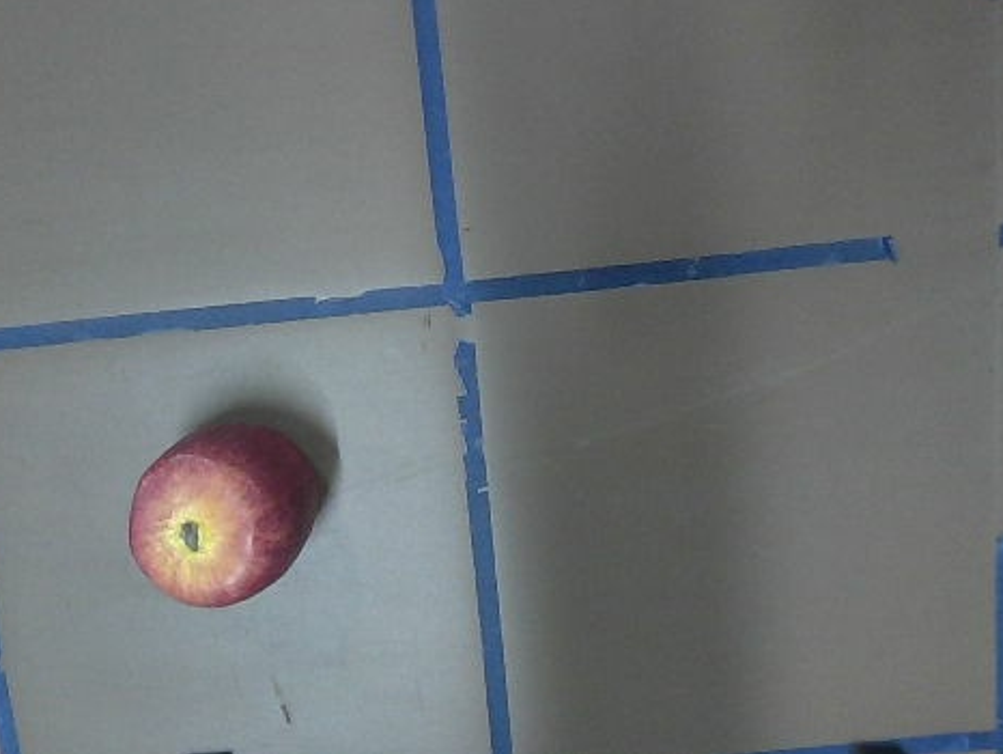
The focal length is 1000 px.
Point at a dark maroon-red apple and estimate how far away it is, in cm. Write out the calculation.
Pixel: (224, 509)
Opposite edges: (154, 583), (294, 443)
Apparent size = √((294 − 154)² + (583 − 443)²) = 198 px
True size ≈ 8.3 cm
Distance from the camera = focal length × true size / apparent size = 1000 × 8.3 / 198 = 41.9 cm
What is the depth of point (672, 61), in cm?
42.2
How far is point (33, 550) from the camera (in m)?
0.474
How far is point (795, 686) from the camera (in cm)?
47.5
